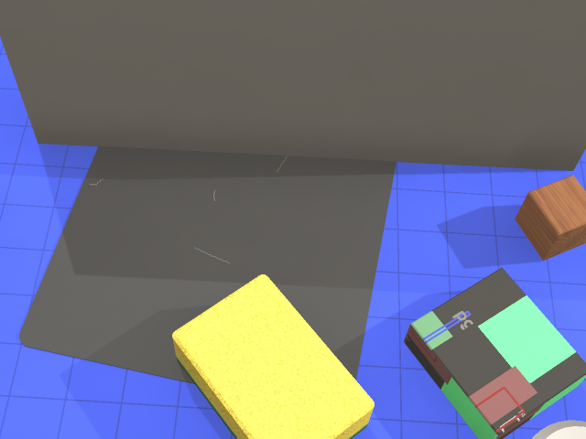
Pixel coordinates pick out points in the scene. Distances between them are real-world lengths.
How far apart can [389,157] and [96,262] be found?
214 mm

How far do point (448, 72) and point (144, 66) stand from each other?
0.19 meters

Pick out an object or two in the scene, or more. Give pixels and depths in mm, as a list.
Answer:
- box [494,356]: 500 mm
- block [555,217]: 544 mm
- sponge [269,369]: 479 mm

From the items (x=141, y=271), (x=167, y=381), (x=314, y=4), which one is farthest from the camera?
(x=141, y=271)

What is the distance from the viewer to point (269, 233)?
1.867 feet

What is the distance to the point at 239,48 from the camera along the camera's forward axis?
0.51m

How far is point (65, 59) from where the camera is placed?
526 mm

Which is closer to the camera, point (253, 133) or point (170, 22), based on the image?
point (170, 22)

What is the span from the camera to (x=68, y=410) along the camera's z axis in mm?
501

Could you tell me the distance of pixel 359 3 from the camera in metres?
0.48

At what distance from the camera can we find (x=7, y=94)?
2.044 feet

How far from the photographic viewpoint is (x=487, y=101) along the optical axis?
546mm

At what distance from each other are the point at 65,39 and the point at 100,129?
87 millimetres

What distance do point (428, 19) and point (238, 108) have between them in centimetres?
14.1

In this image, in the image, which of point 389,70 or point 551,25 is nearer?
point 551,25

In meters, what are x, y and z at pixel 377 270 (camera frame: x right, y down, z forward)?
(0.055, 0.033, 0.559)

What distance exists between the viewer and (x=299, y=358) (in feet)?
1.59

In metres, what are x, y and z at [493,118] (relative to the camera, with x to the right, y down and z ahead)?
(0.132, -0.067, 0.561)
